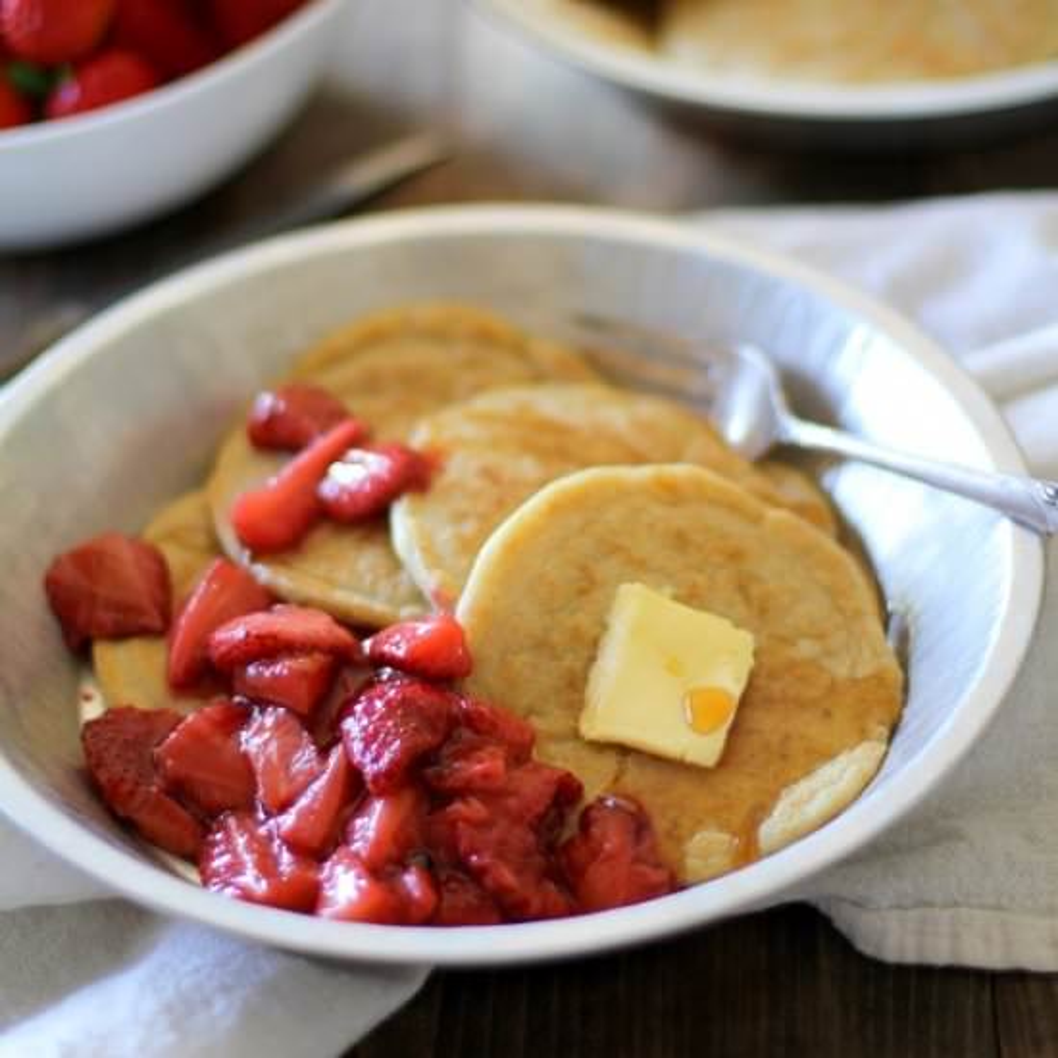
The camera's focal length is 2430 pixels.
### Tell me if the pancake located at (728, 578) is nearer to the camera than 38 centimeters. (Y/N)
N

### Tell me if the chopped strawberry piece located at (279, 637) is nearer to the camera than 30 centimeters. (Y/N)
N

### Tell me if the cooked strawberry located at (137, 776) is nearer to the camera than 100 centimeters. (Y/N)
Y

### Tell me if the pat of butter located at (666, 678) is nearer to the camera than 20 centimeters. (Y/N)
N

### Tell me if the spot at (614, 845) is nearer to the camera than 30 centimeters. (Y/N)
N

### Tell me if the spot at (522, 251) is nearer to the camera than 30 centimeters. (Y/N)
N

